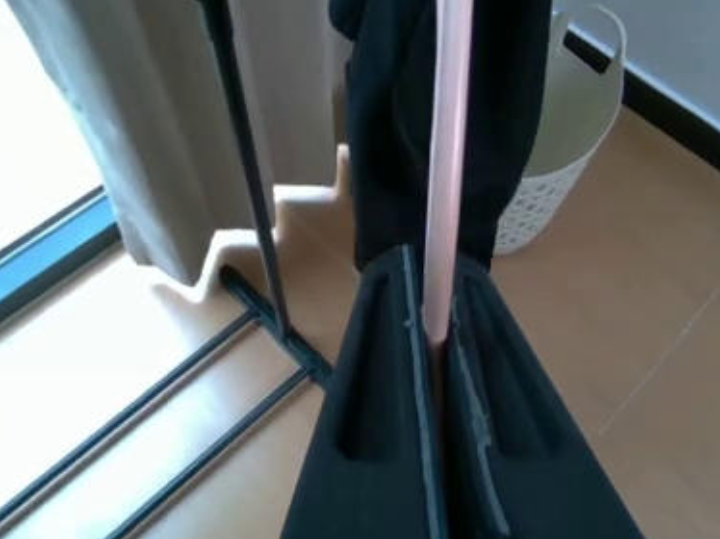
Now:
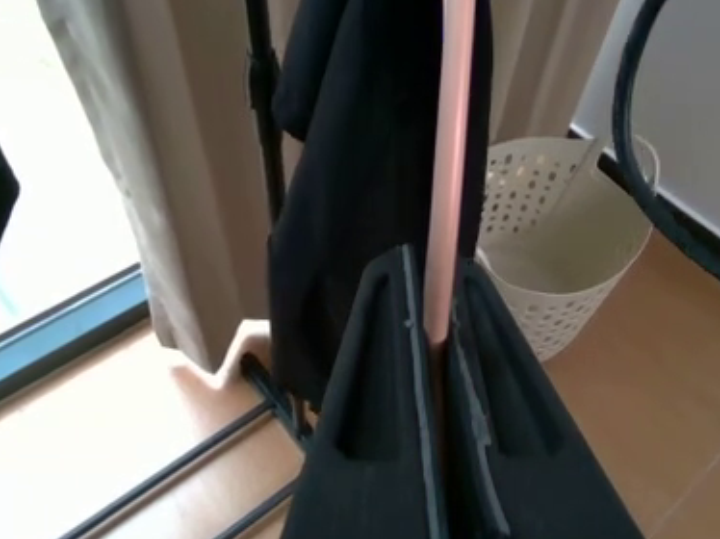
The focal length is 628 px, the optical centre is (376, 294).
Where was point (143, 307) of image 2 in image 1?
[115, 226]
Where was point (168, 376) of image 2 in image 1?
[150, 293]
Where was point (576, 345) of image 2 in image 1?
[549, 229]
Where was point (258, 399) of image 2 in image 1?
[242, 308]
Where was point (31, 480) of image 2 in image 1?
[28, 405]
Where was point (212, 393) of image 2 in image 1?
[194, 307]
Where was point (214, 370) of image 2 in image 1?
[193, 285]
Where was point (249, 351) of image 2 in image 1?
[226, 263]
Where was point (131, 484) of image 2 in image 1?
[126, 400]
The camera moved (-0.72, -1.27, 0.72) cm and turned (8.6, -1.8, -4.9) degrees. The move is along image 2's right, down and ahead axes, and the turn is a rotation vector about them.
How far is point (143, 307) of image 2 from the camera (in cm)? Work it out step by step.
Same point in image 1: (115, 226)
Lens distortion: small
Corrected for the turn = (115, 226) rotated by (-8.6, 1.8, 4.9) degrees = (142, 300)
Parallax in y = 300 - 307 = -7 px, too small to triangulate
Depth by eye ≈ 128.1 cm
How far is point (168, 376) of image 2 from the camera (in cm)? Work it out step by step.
Same point in image 1: (150, 293)
Lens distortion: small
Corrected for the turn = (150, 293) rotated by (-8.6, 1.8, 4.9) degrees = (167, 369)
Parallax in y = 369 - 376 = -7 px, too small to triangulate
Depth by eye ≈ 122.9 cm
